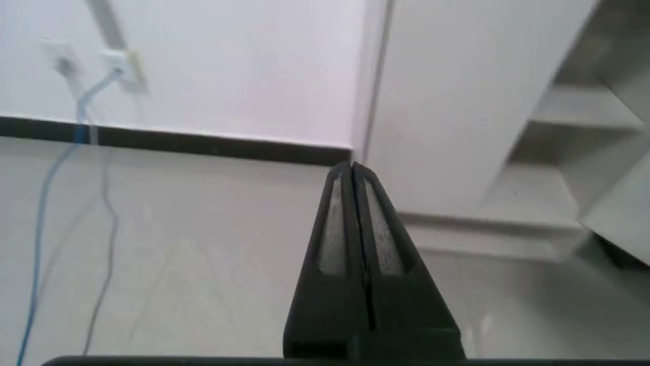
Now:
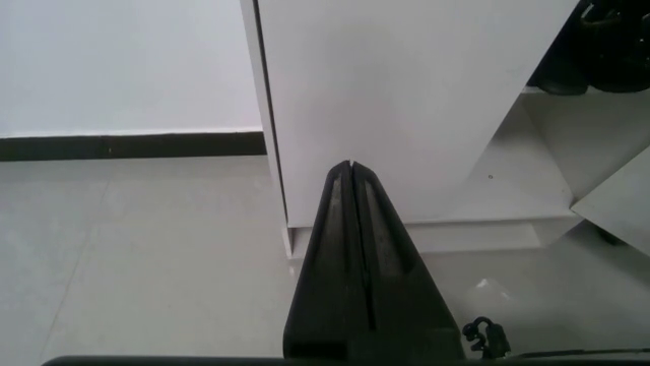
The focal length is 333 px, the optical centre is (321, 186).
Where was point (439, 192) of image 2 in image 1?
[474, 191]
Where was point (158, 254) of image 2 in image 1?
[247, 227]
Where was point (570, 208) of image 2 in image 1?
[577, 220]
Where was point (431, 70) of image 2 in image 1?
[478, 96]
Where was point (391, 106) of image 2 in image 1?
[450, 117]
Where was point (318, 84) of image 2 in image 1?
[407, 98]
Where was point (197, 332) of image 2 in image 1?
[275, 287]
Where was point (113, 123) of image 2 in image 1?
[224, 127]
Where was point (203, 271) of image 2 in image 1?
[281, 244]
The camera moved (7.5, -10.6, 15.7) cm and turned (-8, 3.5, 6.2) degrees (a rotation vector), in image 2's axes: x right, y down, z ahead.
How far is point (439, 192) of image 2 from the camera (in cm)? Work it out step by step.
In image 1: (474, 191)
Lens distortion: small
Without the rotation = (474, 191) rotated by (8, -3.5, -6.2) degrees = (449, 130)
Disparity in y = 130 - 192 = -62 px
Pixels from centre = 130 - 186 = -56 px
Depth = (focal length · move down - pixels from centre · move ahead) / disparity = (333 · (-10.6) - (-56) · 15.7) / (-62) = (-3529.8 - (-879.2)) / (-62) = -2650.6 / (-62) = 42.8 cm
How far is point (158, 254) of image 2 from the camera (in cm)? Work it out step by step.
In image 1: (247, 227)
Lens distortion: small
Without the rotation = (247, 227) rotated by (8, -3.5, -6.2) degrees = (229, 190)
Disparity in x = 229 - 158 = 71 px
Pixels from centre = 229 - 321 = -92 px
Depth = (focal length · move right - pixels from centre · move ahead) / disparity = (333 · 7.5 - (-92) · 15.7) / 71 = (2497.5 - (-1444.4)) / 71 = 3941.9 / 71 = 55.5 cm
